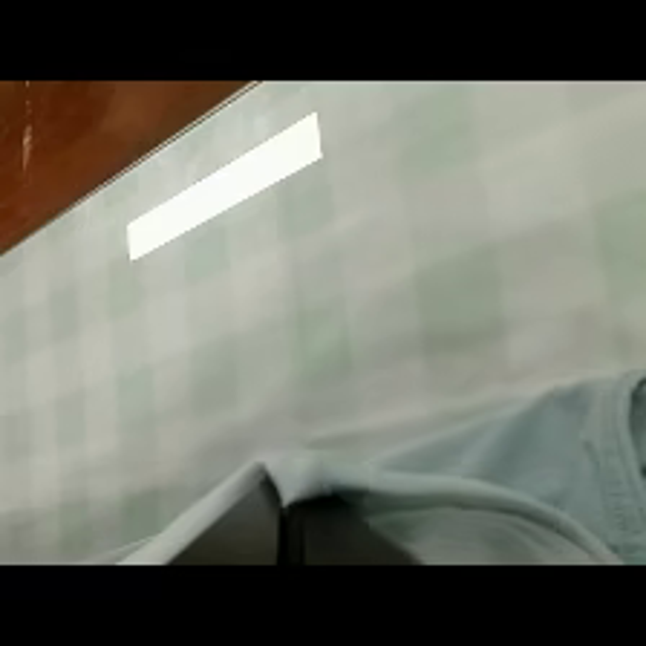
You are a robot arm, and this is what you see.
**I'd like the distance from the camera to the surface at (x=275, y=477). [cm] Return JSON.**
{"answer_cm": 18.6}

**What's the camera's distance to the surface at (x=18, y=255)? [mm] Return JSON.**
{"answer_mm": 551}

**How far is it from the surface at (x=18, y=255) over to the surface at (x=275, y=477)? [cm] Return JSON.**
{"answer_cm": 44.1}

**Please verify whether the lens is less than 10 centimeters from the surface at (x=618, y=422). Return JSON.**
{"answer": false}

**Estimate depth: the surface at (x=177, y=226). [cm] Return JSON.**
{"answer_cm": 41.5}

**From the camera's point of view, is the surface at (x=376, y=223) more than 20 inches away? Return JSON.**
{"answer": false}

